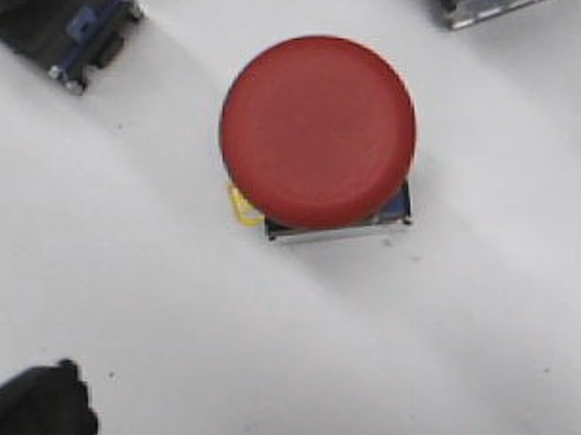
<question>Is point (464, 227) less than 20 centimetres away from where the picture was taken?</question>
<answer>nope</answer>
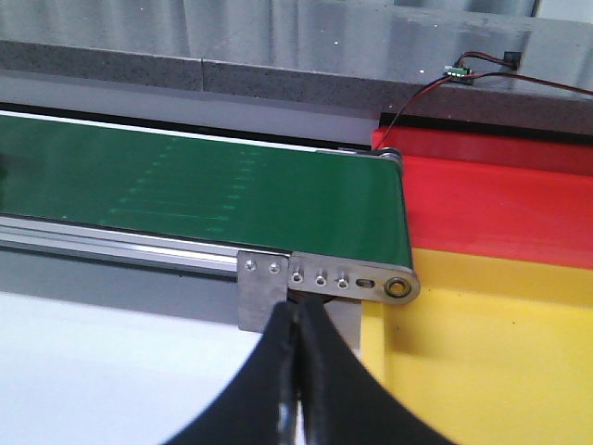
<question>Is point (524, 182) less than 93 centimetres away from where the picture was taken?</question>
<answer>yep</answer>
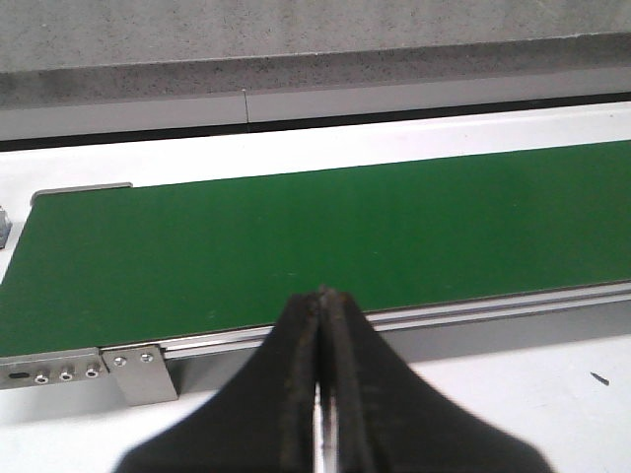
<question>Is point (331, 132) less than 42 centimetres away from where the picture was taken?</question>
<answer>nope</answer>
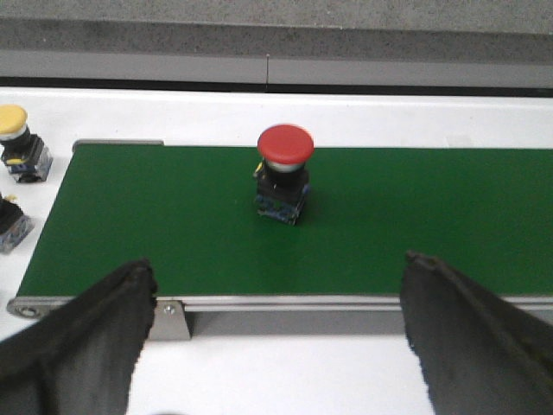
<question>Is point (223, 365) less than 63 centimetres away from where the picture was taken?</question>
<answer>yep</answer>
